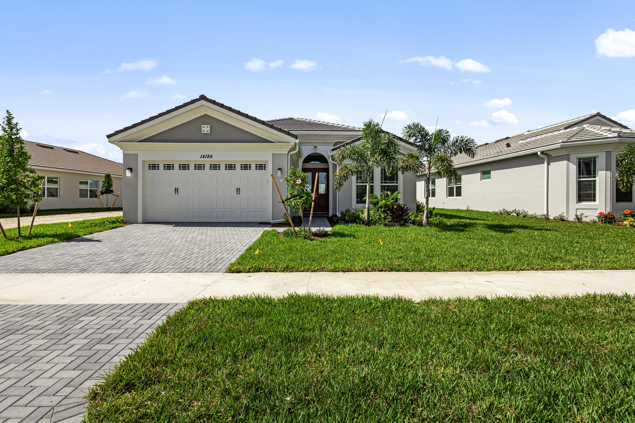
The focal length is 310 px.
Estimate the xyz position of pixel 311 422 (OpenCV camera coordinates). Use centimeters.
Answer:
(-4, 138, 200)

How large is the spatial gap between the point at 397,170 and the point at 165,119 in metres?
9.98

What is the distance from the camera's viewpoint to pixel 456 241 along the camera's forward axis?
8820 mm

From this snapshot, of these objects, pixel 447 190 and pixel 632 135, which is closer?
pixel 632 135

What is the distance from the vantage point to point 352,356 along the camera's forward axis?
2.75m

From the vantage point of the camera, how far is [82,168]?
2311 cm

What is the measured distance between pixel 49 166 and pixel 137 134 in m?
12.1

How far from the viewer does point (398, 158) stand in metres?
12.5

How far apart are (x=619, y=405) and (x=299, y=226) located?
1082 centimetres

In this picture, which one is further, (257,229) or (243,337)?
(257,229)

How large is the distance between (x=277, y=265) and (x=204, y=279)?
142 centimetres

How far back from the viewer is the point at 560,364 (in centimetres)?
266

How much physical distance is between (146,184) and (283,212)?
609 cm

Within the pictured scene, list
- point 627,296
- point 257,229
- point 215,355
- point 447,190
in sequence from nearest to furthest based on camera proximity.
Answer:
1. point 215,355
2. point 627,296
3. point 257,229
4. point 447,190

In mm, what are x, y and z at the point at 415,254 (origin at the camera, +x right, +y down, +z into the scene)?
(2249, 994, 7078)

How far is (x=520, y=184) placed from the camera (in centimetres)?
1634

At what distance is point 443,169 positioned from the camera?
1141 centimetres

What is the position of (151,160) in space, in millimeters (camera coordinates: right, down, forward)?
(-7225, -2204, 13336)

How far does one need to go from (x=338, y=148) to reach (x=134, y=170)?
894 cm

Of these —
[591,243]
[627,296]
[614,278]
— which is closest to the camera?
[627,296]

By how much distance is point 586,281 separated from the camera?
208 inches

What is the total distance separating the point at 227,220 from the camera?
13633mm

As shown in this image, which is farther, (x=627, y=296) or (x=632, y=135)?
(x=632, y=135)
